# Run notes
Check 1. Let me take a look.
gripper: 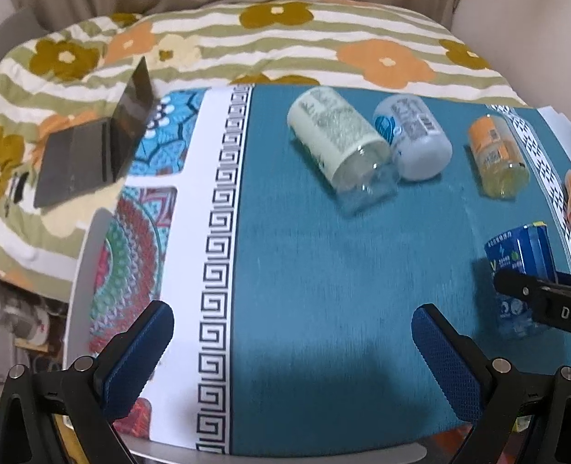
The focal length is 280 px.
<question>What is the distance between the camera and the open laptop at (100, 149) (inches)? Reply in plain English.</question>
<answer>That's 22.1 inches.</answer>
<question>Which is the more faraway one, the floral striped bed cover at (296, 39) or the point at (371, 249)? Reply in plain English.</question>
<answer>The floral striped bed cover at (296, 39) sits farther back.</answer>
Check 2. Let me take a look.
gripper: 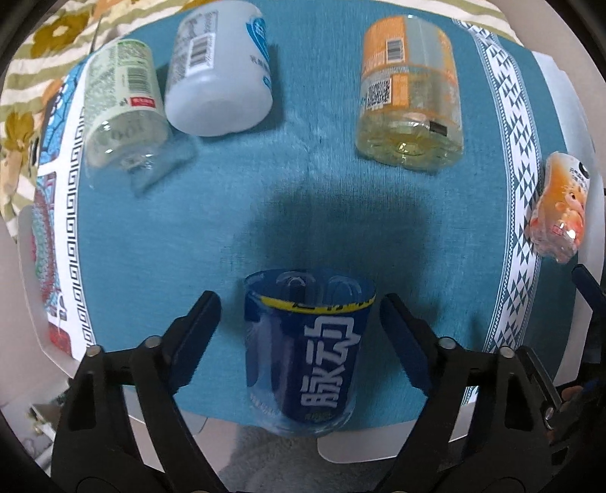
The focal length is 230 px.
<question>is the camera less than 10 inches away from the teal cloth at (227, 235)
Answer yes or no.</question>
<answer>Yes</answer>
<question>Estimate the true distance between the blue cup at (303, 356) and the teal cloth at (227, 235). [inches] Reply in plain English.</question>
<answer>They're about 3.6 inches apart.</answer>
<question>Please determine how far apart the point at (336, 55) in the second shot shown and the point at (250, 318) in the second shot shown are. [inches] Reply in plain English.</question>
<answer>Roughly 7.0 inches in a straight line.</answer>
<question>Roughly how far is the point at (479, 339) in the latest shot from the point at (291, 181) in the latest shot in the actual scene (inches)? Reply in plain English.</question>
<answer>Estimated: 8.0 inches.</answer>
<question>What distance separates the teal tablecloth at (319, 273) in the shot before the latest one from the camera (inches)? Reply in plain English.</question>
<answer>Maybe 8.9 inches.</answer>
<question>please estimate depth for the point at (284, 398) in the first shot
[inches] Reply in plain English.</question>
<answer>The depth is 7.2 inches.</answer>
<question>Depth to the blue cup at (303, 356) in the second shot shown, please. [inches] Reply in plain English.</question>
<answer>Roughly 3.2 inches.</answer>
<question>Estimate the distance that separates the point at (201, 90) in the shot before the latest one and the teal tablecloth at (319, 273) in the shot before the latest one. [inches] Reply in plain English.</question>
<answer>The distance is about 11.3 inches.</answer>
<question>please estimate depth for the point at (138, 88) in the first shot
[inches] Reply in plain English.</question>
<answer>Looks like 21.9 inches.</answer>
